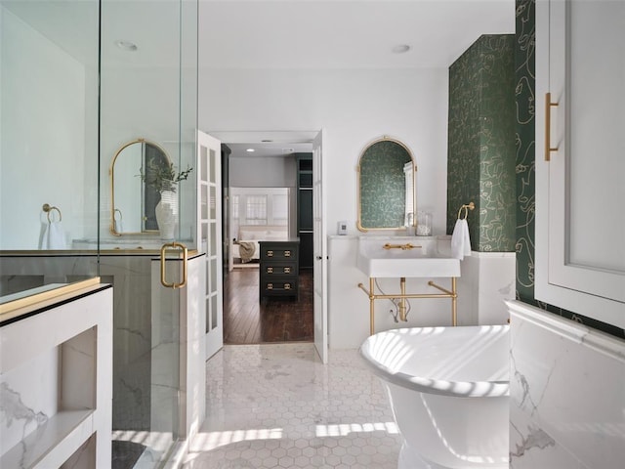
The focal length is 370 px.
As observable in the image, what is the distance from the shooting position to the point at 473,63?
2.93 meters

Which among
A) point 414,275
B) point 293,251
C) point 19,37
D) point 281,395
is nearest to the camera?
point 19,37

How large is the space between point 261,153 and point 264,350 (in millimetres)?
4993

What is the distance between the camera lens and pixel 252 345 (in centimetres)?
338

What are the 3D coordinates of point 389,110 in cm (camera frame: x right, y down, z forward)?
(70, -114, 336)

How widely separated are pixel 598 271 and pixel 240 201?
8084mm

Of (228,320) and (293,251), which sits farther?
(293,251)

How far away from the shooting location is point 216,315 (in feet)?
10.7

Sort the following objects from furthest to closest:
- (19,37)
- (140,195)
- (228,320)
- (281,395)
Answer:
(228,320), (281,395), (140,195), (19,37)

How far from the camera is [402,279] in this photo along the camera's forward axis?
308 centimetres

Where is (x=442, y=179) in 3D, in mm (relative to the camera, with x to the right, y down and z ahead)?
(1202, -509, 3369)

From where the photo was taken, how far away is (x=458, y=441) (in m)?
1.53

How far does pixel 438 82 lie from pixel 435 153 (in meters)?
0.65

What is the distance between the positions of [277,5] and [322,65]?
3.12 ft

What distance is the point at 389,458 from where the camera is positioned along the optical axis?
1.76 metres

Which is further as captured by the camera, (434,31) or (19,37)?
(434,31)

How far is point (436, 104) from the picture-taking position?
3363 mm

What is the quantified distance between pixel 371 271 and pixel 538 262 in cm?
180

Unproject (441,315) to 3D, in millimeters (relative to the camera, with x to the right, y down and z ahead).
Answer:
(1183, 737, 3342)

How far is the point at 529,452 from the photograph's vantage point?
1.04 m

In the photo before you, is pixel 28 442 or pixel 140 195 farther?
pixel 140 195

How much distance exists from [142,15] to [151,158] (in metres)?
0.54

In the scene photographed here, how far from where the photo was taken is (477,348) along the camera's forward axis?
2.22 meters
